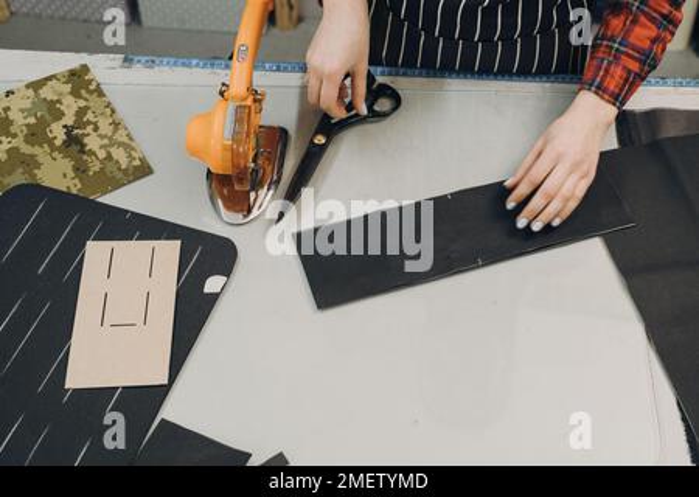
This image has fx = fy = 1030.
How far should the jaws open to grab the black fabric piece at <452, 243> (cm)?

9.2

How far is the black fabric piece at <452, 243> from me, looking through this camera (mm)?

1235

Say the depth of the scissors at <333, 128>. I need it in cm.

132.1

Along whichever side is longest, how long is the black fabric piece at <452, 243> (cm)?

38.8

